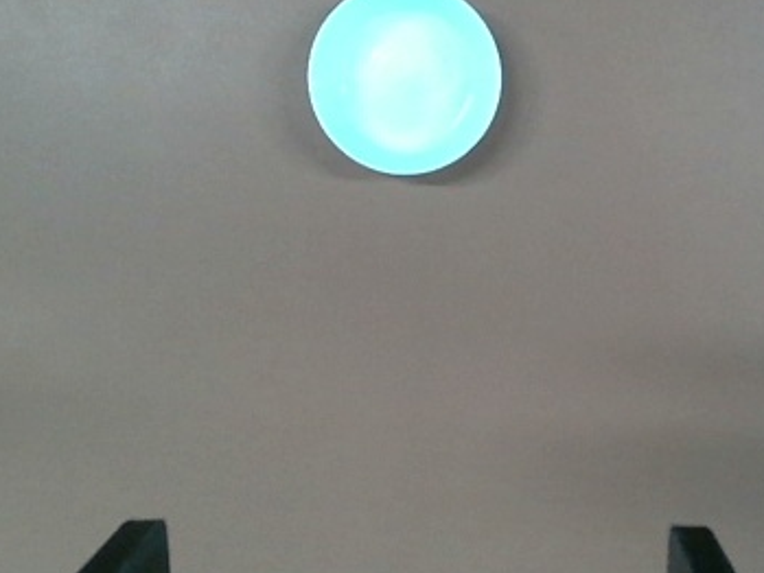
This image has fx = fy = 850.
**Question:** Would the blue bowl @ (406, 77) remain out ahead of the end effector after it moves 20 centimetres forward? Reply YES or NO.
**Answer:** YES

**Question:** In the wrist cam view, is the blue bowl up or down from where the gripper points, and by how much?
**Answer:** Jog 11.9 centimetres up.

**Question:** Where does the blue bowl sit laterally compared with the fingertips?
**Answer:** 3.6 centimetres left, roughly.

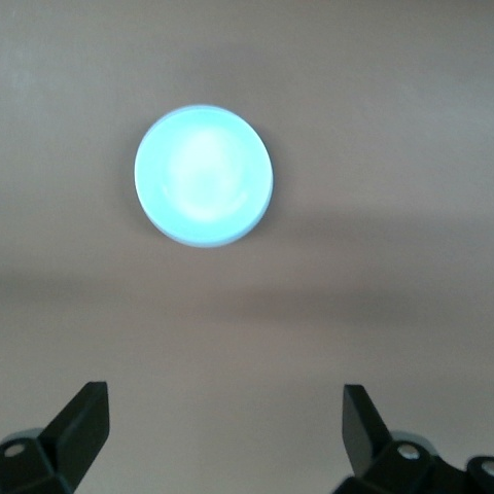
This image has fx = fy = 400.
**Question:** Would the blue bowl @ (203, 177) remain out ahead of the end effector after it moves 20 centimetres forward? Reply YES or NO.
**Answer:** YES

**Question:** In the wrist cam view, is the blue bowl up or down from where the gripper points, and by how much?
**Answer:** Jog 10.2 centimetres up.

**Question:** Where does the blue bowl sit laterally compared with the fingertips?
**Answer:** 3.8 centimetres left, roughly.

